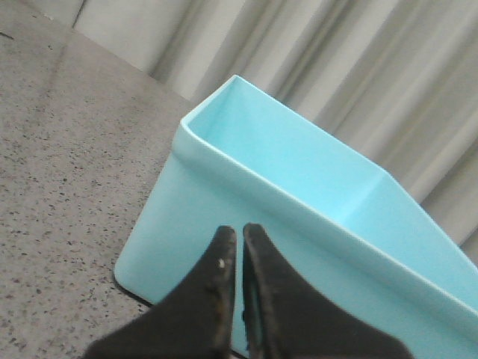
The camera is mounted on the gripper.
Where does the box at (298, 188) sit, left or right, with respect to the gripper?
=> right
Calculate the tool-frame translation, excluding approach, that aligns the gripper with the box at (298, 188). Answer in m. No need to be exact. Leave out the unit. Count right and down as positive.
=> 0.08, 0.13
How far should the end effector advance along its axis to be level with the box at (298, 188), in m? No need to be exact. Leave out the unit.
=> 0.34
